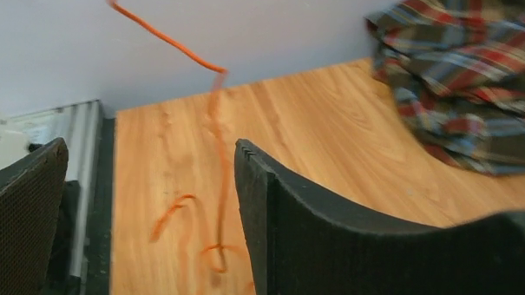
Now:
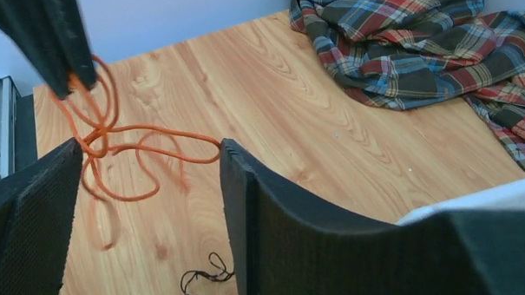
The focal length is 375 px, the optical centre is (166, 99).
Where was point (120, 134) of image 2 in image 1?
[190, 164]
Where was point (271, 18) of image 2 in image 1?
[351, 65]
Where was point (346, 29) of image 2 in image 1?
[431, 83]
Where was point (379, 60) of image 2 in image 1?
[467, 119]
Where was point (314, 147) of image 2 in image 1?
[383, 201]
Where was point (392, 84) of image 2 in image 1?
[481, 146]
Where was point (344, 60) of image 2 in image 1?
[425, 115]
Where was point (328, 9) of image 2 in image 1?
[413, 60]
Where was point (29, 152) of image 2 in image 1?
[107, 169]
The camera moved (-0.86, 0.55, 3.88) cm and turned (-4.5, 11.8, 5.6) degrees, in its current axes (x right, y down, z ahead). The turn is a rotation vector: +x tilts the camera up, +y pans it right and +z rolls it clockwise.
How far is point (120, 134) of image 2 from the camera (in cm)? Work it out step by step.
Same point in image 1: (190, 164)
Lens distortion: small
Corrected for the turn = (190, 164) rotated by (4.5, -11.8, -5.6) degrees = (117, 135)
Shift in x = 117 - 120 = -3 px, too small to triangulate
Estimated depth ≈ 50.3 cm
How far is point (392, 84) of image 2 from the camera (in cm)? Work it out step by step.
Same point in image 1: (481, 146)
Lens distortion: small
Corrected for the turn = (481, 146) rotated by (4.5, -11.8, -5.6) degrees = (368, 89)
Shift in x = 368 - 392 = -24 px
Pixels from centre = 368 - 166 = 202 px
Depth = (focal length × move right - pixels from centre × move ahead) / shift = (375 × (-0.86) - 202 × 3.88) / (-24) = (-322.5 - 783.76) / (-24) = -1106.26 / (-24) = 46.1 cm
